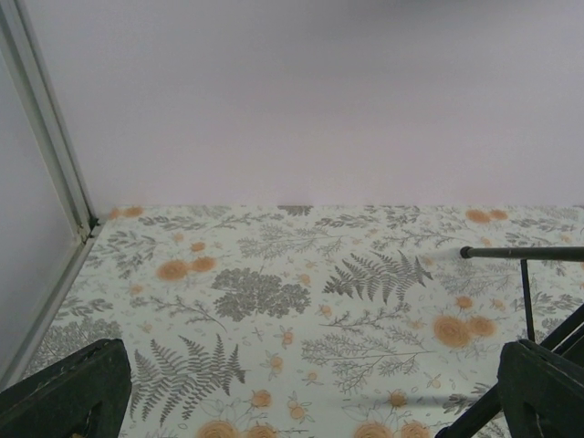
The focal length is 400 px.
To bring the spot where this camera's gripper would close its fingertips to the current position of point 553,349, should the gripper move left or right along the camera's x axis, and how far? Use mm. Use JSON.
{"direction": "right", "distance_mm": 163}

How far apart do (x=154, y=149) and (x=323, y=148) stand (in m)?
0.253

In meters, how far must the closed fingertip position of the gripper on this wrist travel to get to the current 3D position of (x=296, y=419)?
0.327

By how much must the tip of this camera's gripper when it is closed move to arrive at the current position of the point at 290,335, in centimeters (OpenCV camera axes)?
(-0.7, 10.1, 36.4)

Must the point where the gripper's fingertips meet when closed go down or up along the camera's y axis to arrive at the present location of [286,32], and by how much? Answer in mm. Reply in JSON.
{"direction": "up", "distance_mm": 273}

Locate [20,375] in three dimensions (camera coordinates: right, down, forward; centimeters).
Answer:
(-28.3, 16.3, 42.0)

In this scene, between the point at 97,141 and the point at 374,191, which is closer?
the point at 97,141

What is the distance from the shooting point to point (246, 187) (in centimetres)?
64.4

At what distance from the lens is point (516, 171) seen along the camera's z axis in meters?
0.642

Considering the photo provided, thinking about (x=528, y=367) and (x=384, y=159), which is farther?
(x=384, y=159)

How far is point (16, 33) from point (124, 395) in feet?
1.780

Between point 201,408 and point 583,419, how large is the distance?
1.258 ft

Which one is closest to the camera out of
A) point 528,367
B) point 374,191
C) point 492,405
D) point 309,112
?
point 528,367

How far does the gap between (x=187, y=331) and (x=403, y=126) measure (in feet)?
1.359

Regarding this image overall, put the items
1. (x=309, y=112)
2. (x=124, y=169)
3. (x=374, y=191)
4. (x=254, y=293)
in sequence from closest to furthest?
1. (x=254, y=293)
2. (x=309, y=112)
3. (x=124, y=169)
4. (x=374, y=191)

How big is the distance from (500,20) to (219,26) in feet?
1.191

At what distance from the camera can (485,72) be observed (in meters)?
0.540

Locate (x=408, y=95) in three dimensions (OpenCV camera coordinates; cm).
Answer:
(16.7, -17.7, 55.8)

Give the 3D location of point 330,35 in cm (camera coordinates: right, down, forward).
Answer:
(5.0, -23.7, 50.6)

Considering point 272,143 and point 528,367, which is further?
point 272,143

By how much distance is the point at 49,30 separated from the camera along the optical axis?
49.4 centimetres

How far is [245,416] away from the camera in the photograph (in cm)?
38.3

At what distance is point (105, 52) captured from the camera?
511mm

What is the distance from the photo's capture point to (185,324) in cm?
46.7

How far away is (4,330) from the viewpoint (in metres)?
0.464

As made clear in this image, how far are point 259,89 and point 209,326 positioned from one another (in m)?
0.319

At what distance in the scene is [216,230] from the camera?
2.001ft
